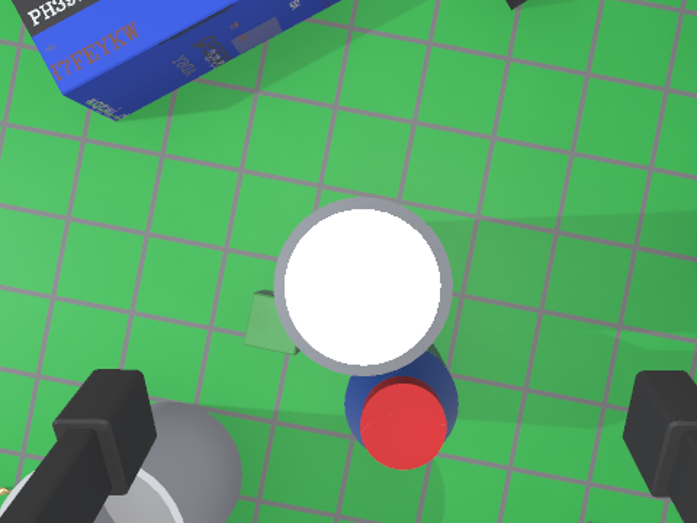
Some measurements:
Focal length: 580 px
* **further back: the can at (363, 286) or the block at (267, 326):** The block.
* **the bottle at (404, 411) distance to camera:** 199 millimetres.
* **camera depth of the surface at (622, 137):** 291 millimetres.
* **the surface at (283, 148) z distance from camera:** 304 millimetres.
